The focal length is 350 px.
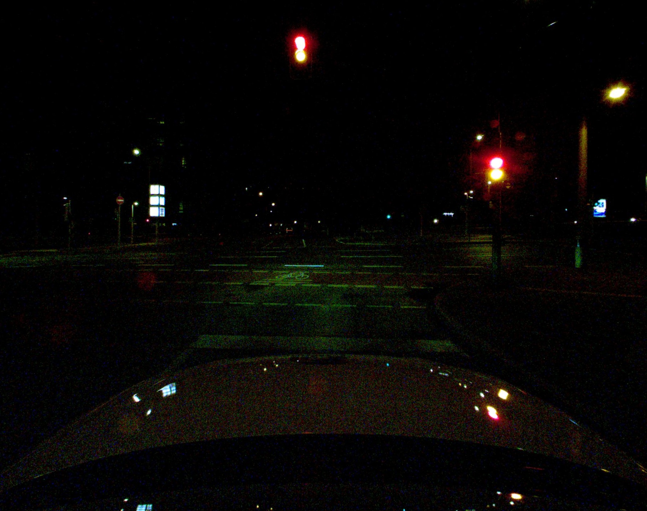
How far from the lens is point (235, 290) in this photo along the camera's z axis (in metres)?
8.20

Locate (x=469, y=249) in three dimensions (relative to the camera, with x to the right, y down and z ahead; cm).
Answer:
(791, -32, 1923)

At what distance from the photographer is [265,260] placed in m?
15.3

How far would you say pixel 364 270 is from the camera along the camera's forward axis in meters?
12.0

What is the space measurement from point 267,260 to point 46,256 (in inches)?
640

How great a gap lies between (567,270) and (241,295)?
976 cm

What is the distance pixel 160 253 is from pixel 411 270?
1546 centimetres

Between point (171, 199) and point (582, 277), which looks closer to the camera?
point (582, 277)

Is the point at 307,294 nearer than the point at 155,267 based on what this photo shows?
Yes

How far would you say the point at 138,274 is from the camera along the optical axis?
1100cm

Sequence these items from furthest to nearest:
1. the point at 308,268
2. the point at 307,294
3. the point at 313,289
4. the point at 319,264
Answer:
the point at 319,264 > the point at 308,268 > the point at 313,289 > the point at 307,294

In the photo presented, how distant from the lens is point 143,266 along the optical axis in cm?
1361

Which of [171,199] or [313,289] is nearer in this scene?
[313,289]

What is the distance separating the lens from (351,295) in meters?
7.93

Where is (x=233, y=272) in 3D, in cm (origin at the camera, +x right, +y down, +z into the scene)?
(-296, 54, 1144)

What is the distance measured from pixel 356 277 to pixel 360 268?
2.36 meters

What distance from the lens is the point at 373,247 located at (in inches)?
848

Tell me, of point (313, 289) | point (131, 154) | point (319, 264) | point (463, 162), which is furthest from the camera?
point (131, 154)

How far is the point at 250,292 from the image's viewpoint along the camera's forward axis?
8.10 meters

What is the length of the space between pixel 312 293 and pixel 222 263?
23.5 feet

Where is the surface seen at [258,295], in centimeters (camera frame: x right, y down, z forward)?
(-142, 87, 771)

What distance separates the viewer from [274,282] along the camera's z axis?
944 cm

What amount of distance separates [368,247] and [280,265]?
371 inches
